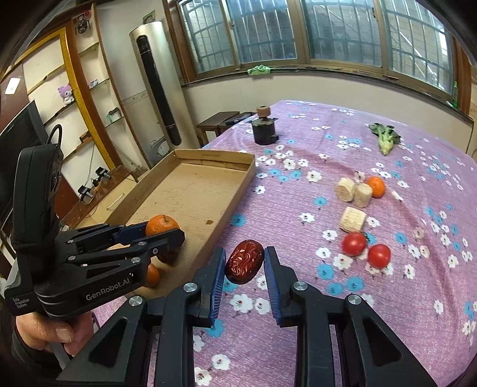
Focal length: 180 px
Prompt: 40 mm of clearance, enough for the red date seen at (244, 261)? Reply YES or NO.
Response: YES

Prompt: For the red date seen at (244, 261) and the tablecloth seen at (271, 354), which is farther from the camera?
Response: tablecloth

